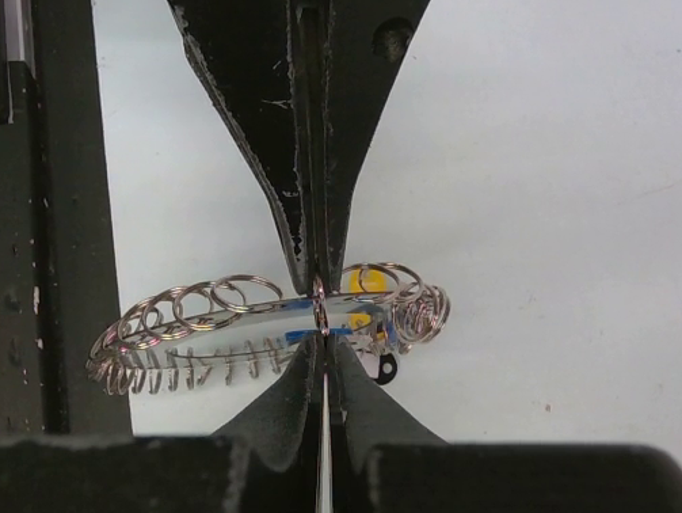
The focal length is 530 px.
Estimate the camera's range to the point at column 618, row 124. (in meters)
roughly 0.411 meters
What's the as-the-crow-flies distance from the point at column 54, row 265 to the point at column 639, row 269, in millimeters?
roughly 383 millimeters
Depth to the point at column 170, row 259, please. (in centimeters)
roughly 31.0 centimeters
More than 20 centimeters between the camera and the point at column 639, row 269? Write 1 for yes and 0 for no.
1
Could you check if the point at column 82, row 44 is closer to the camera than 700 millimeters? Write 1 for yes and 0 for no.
1
